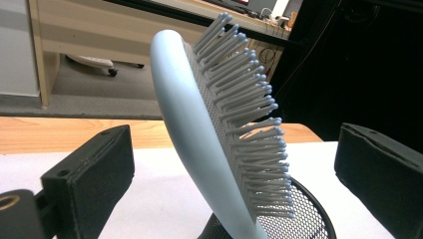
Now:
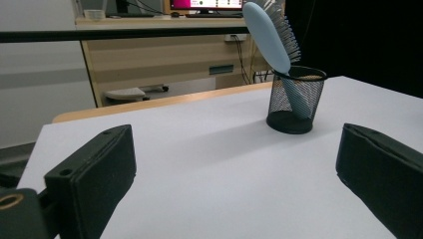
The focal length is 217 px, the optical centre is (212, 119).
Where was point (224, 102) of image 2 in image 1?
[145, 165]
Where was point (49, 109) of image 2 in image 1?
out of view
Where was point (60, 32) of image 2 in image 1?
out of view
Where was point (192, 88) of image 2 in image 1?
hidden
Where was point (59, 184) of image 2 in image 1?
on the gripper
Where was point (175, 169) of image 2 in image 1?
out of view
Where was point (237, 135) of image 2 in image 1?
out of view
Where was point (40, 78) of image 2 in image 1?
out of view
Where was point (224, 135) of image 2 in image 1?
out of view
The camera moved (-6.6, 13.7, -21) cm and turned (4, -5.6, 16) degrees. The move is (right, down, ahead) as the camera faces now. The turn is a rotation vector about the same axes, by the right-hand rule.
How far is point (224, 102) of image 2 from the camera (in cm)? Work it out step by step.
Same point in image 1: (145, 165)
Lens distortion: small
With the camera's turn undone = (145, 165) rotated by (-4, 5.6, -16) degrees = (183, 194)
Shift in y = 194 − 102 = 92 px
Pixels from centre = 194 − 119 = 75 px
Depth = (focal length × move down − pixels from centre × move ahead) ÷ shift = (217 × 13.7 − 75 × (-21)) ÷ 92 = (2972.9 − (-1575)) ÷ 92 = 4547.9 ÷ 92 = 49.4 cm
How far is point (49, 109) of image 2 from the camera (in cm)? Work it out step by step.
Same point in image 1: out of view, so can't triangulate
Estimated depth ≈ 124.9 cm
